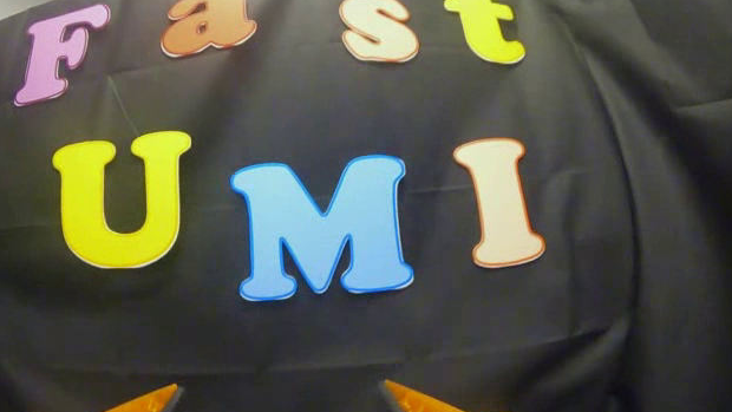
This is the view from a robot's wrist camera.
The 3D distance between the spot at pixel x=226, y=407 and the spot at pixel x=461, y=364 comes to 49.8 cm.
Between the spot at pixel x=226, y=407 and the spot at pixel x=111, y=30, the nearer to the camera turns out to be the spot at pixel x=226, y=407.
The range from the camera to the spot at pixel x=461, y=364 is 72.8 cm.
The spot at pixel x=80, y=275 is at a depth of 64.9 cm.
The scene depth at the spot at pixel x=373, y=23 is 86.9 cm.
Between the spot at pixel x=223, y=181 and the spot at pixel x=487, y=15, the one lying at greater depth is the spot at pixel x=487, y=15.
The direct distance between the spot at pixel x=111, y=30 and the spot at pixel x=373, y=23 works out to 68.4 cm.
